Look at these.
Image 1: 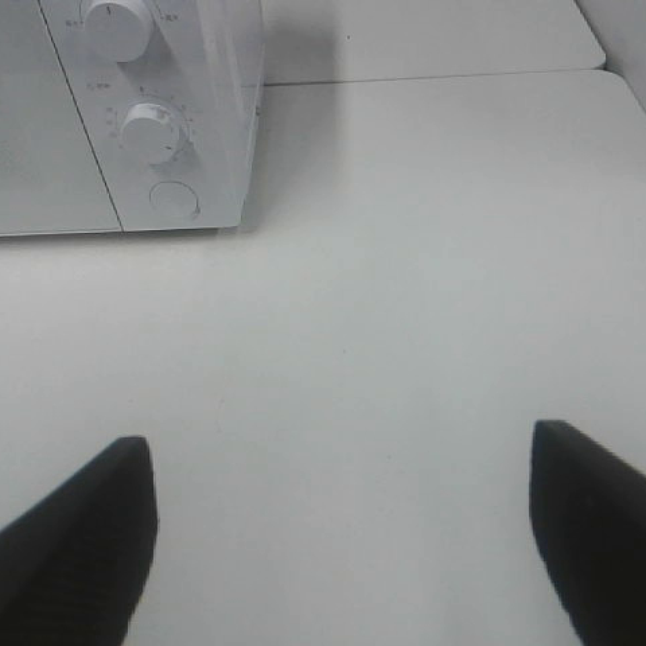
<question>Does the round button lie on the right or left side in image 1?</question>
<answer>Left</answer>
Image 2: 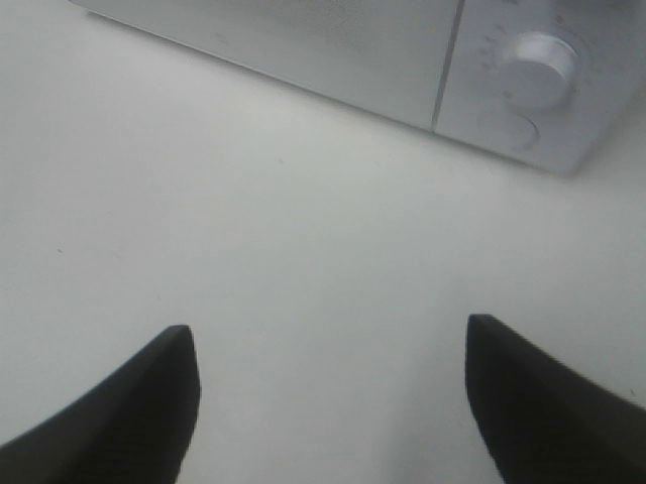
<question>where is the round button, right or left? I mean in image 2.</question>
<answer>Right</answer>
